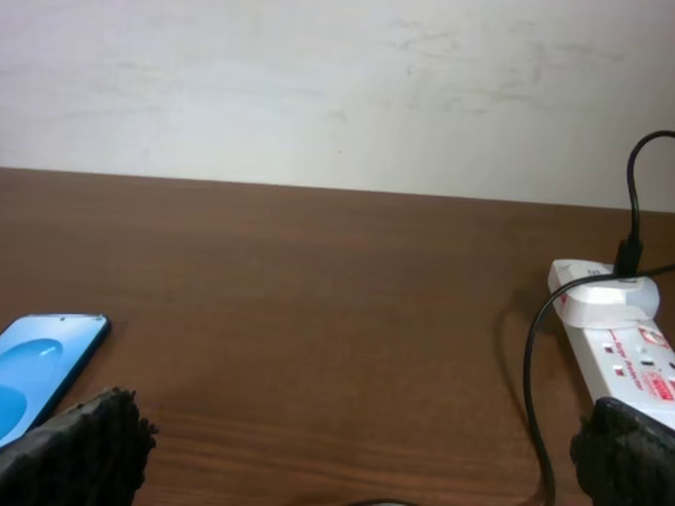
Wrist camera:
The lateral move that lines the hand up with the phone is 235 millimetres to the left.
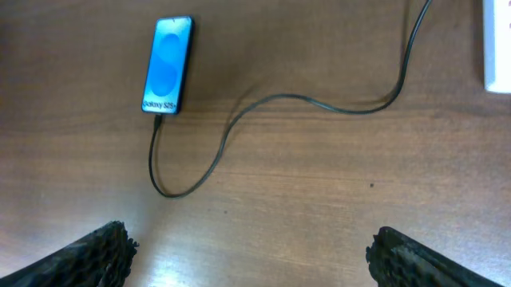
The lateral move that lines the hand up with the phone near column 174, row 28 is 131 millimetres to the left.
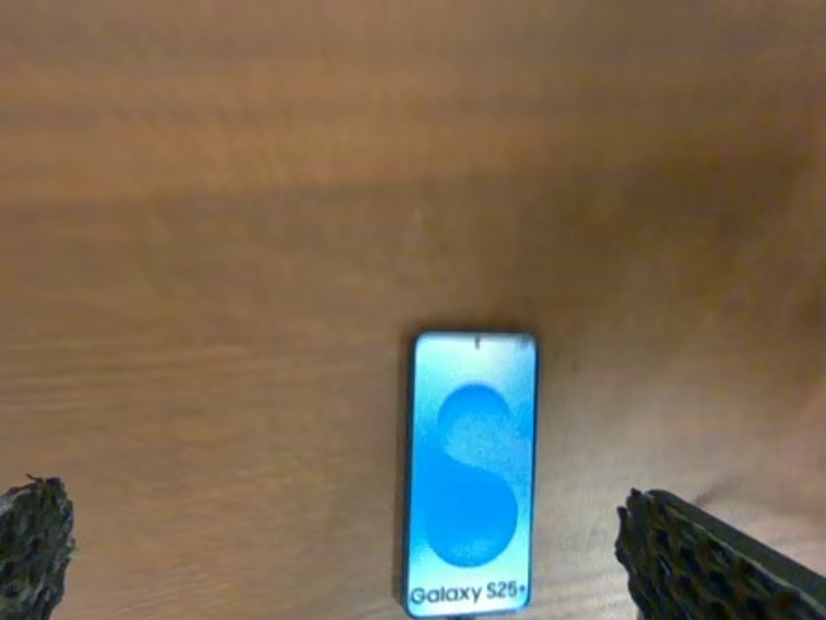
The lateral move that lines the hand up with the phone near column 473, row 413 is 66 millimetres to the right.
